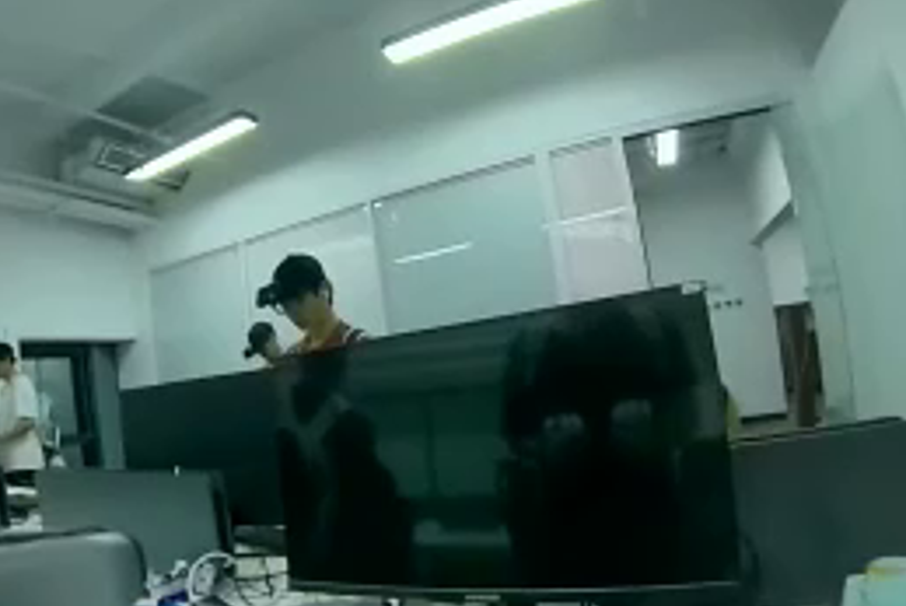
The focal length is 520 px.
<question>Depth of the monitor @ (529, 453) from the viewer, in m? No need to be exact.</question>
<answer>0.63</answer>
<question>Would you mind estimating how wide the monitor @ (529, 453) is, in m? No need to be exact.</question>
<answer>0.35</answer>
